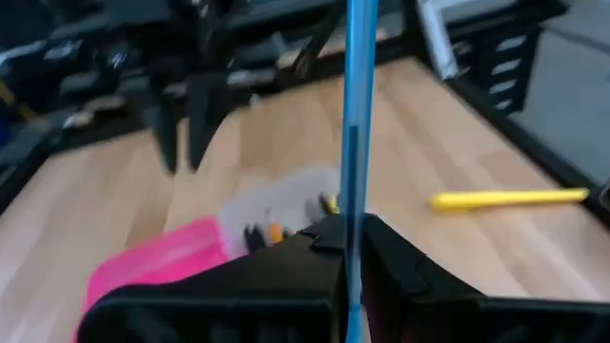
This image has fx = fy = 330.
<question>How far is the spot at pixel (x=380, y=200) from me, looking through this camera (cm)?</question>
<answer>35.2</answer>
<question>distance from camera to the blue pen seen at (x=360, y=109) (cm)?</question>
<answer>9.2</answer>
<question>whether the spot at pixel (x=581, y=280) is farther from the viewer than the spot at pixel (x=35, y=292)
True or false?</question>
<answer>False.</answer>
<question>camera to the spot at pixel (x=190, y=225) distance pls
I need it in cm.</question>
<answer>34.4</answer>
